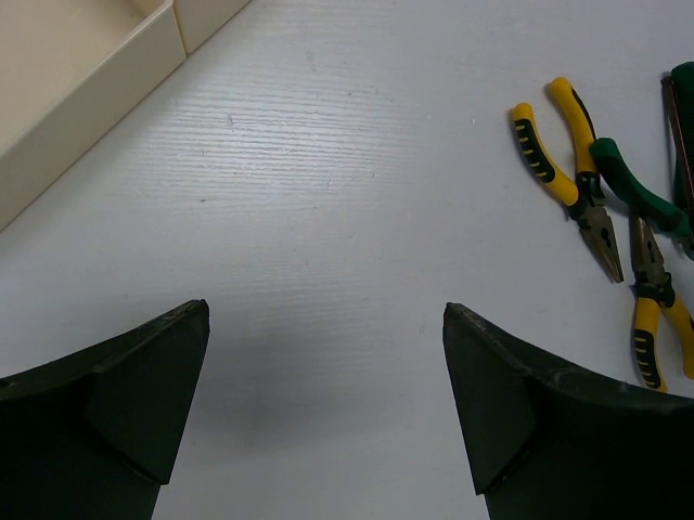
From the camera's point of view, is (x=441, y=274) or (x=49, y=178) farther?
(x=441, y=274)

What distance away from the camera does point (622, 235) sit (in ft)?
1.12

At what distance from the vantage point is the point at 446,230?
0.30 m

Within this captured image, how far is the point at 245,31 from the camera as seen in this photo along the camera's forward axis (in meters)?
0.26

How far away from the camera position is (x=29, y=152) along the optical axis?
0.19 metres

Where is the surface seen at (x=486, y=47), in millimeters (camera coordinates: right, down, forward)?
(104, -153, 298)

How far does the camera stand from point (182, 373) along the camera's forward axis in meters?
0.13

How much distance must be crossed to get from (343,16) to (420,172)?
0.11 m

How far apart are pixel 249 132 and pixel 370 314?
0.471 feet

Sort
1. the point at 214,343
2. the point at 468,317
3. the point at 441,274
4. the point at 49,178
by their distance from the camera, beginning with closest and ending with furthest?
the point at 468,317, the point at 49,178, the point at 214,343, the point at 441,274

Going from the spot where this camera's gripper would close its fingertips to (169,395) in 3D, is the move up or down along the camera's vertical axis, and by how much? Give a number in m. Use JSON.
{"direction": "down", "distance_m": 0.020}

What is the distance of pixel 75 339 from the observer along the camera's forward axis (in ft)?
0.82

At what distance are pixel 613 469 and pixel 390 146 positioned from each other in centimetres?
25.3

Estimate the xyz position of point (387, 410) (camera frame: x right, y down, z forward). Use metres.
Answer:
(0.035, 0.105, 0.306)

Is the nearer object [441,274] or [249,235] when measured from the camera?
[249,235]

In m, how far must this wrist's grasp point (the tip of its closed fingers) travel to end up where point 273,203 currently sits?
0.14

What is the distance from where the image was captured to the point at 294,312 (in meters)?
0.28

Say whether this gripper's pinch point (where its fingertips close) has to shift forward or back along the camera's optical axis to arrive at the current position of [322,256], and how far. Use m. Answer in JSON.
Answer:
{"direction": "forward", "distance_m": 0.134}

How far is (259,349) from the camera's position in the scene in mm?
279

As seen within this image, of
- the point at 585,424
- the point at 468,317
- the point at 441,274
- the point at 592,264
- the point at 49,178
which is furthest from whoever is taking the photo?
the point at 592,264

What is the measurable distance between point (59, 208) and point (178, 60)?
0.359 ft

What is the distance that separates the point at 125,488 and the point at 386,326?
0.22 meters

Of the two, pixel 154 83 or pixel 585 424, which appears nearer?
pixel 585 424

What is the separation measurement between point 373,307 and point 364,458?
0.11 m

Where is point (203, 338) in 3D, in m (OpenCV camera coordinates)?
(-0.047, 0.026, 0.149)

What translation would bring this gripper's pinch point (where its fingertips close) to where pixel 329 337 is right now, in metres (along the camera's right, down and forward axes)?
(-0.001, 0.033, 0.140)

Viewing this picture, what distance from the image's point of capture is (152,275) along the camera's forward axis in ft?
0.85
